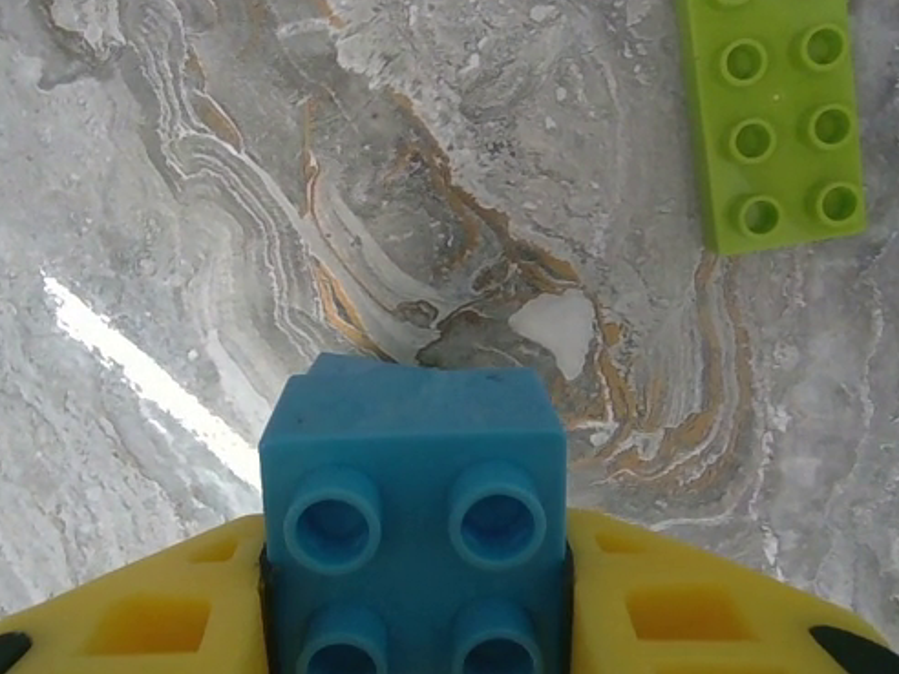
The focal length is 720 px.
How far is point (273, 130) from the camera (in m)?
0.166
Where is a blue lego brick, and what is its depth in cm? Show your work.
Position in the image: (415, 512)
Edge pixels: (267, 537), (565, 537)
Size in the image = 565 - 267 = 298 px
Physical size: about 3.1 cm
Distance from the camera = focal length * physical size / size in the image = 720 * 3.1 / 298 = 7.5 cm
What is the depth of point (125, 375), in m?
0.179
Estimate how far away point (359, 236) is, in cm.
16.9
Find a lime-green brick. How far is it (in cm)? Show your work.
Position in the image: (761, 4)
Edge pixels: (690, 101), (853, 81)
Size in the image = sqrt((853 - 690)^2 + (101 - 81)^2) = 164 px
Physical size: about 3.3 cm
Distance from the camera = focal length * physical size / size in the image = 720 * 3.3 / 164 = 14.5 cm
